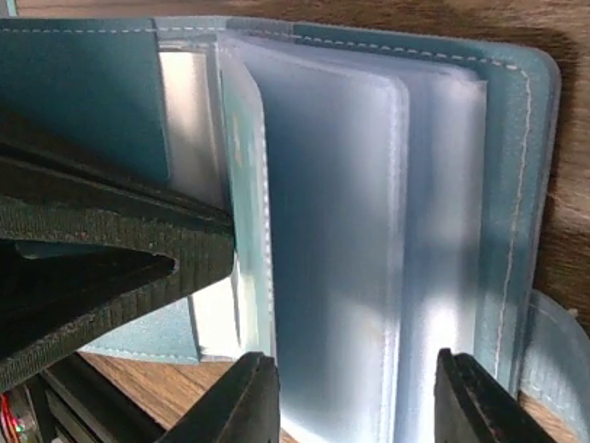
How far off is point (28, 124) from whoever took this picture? 13.9 cm
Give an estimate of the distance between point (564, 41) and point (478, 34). 1.5 cm
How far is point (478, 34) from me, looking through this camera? 9.1 cm
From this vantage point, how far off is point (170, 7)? 15.5 cm
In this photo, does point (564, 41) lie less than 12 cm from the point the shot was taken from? Yes
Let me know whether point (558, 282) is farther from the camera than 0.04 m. Yes
